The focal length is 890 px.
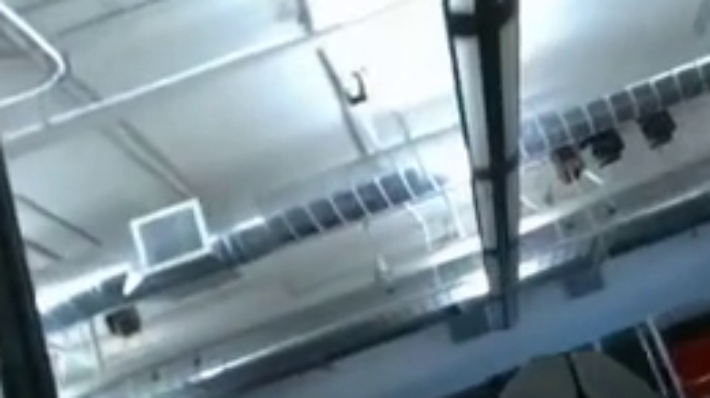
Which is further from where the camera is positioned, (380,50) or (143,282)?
(143,282)

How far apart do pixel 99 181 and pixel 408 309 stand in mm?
1925

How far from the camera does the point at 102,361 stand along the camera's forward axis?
4.831 meters

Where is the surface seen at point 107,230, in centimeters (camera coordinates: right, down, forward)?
(-107.3, 14.5, 408.9)

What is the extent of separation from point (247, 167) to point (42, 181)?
0.810 metres

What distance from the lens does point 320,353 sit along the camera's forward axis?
522.3 cm

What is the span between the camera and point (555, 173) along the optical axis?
4484 millimetres

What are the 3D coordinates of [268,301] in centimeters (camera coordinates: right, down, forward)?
(-45.5, 57.0, 496.5)

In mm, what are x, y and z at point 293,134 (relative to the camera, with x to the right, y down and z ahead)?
(-243, -266, 3810)

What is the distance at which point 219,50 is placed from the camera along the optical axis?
10.754 feet

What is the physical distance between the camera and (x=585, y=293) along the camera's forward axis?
507.7 centimetres

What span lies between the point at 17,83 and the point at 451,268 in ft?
8.424

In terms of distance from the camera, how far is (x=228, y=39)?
324.8 cm

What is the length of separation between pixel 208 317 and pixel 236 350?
0.913 ft

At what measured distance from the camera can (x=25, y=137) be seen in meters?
3.419

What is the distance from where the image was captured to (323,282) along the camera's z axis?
193.12 inches

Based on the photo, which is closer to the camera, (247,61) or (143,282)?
(247,61)

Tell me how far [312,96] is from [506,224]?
1.260m

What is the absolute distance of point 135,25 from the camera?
121.05 inches

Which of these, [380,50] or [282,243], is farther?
[282,243]

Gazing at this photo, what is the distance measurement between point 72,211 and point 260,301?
53.02 inches
